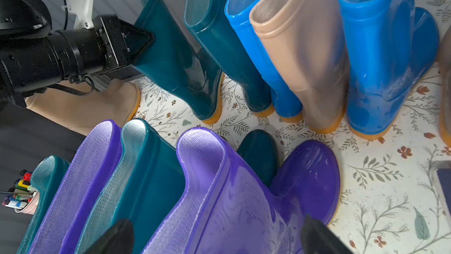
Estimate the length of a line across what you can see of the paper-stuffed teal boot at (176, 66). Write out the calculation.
Real size ≈ 26.6 cm
Opposite edges: (138, 18), (218, 119)
Size in pixels = √((218 - 138)² + (119 - 18)²) = 129 px
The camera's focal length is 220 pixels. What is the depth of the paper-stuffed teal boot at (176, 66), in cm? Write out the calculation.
Depth = focal length × real size / size in pixels = 220 × 26.6 / 129 = 45.4 cm
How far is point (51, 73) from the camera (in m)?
0.250
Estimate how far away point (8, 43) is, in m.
0.224
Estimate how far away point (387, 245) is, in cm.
28.3
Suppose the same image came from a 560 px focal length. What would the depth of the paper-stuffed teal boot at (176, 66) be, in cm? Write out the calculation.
Depth = focal length × real size / size in pixels = 560 × 26.6 / 129 = 115.5 cm
